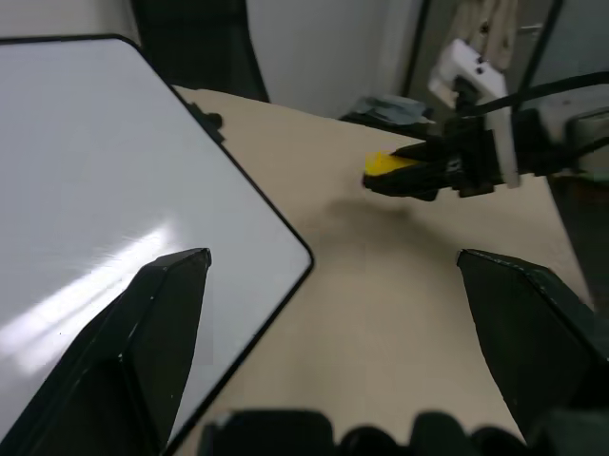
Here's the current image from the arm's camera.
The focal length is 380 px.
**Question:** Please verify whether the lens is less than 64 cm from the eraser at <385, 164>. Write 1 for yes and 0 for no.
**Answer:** 1

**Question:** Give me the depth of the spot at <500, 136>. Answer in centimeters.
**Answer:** Roughly 27.9 cm from the viewpoint.

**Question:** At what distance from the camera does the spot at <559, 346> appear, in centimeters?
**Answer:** It's 6.4 cm away.

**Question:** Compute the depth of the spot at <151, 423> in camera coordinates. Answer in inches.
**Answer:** 2.5 in, roughly.

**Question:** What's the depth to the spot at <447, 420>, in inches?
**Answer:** Depth: 2.2 in.

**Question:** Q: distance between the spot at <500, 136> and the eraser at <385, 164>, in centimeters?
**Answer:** 10.8 cm

